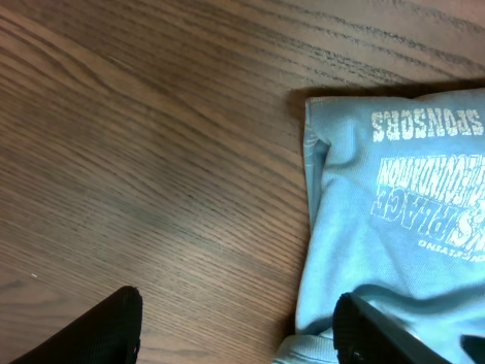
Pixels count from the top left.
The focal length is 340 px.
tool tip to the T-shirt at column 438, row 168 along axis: 2.4 inches
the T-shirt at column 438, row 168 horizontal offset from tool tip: Right by 3.3 inches
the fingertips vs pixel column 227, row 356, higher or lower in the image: Higher
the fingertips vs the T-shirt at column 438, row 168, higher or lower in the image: Lower
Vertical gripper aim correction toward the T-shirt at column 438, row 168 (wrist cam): Up
